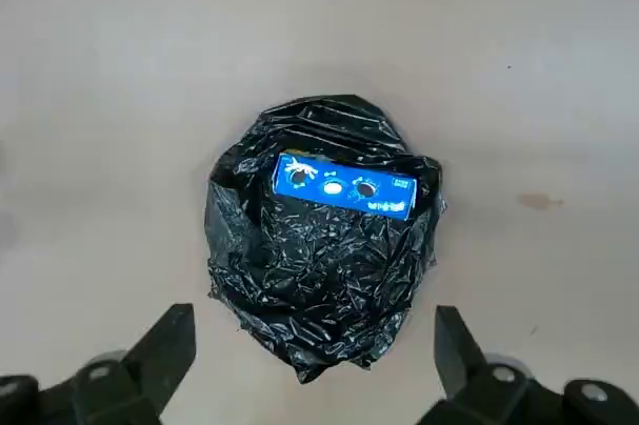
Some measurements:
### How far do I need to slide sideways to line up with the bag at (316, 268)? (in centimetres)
left 3.2

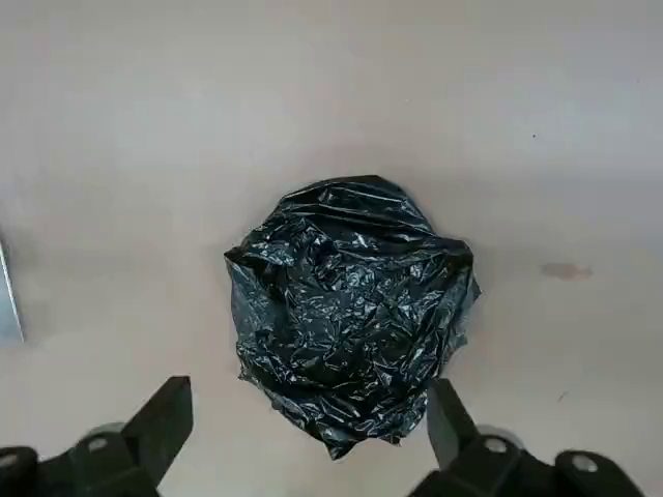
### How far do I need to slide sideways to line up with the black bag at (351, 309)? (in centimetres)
right 2.7

